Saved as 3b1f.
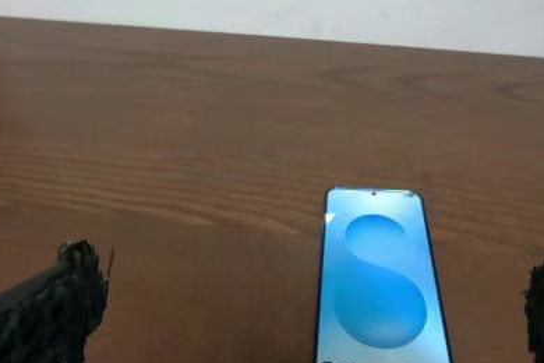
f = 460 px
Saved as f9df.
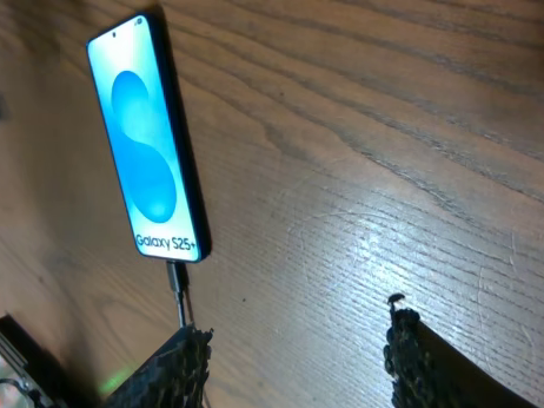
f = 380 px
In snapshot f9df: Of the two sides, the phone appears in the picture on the left.
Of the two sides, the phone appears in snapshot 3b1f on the right.
